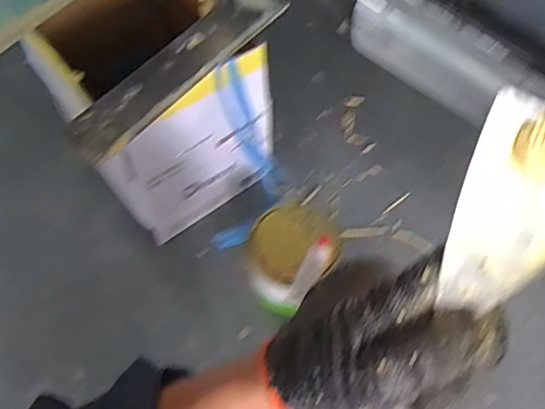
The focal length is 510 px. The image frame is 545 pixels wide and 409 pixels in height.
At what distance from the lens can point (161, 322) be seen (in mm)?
1038

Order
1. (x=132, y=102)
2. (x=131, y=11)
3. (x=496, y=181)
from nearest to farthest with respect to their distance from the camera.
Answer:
(x=496, y=181), (x=132, y=102), (x=131, y=11)

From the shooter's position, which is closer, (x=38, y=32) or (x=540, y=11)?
(x=540, y=11)

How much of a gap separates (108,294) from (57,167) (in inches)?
10.91

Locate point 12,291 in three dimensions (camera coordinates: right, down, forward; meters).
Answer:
(-0.504, 0.171, 1.061)

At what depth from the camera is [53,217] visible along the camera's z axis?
1.062 meters

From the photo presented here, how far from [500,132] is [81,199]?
0.965m

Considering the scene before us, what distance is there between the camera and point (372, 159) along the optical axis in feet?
3.644

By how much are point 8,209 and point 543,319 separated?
42.04 inches

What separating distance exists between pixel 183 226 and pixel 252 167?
179mm

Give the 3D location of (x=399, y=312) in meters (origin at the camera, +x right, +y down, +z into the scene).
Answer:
(0.068, 0.057, 0.267)

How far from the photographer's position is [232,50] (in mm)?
773

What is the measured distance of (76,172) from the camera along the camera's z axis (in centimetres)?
106.2

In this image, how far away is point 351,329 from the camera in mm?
273

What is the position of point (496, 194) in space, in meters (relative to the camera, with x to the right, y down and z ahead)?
(0.106, -0.005, 0.235)

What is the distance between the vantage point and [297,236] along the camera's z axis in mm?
903

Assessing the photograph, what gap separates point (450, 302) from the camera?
0.882 feet

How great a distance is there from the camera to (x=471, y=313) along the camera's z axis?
27.2 cm

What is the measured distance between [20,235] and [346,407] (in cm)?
95.5

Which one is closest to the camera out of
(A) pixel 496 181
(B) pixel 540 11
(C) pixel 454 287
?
(A) pixel 496 181

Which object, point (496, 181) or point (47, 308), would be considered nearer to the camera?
point (496, 181)

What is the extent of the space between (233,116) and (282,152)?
0.933ft
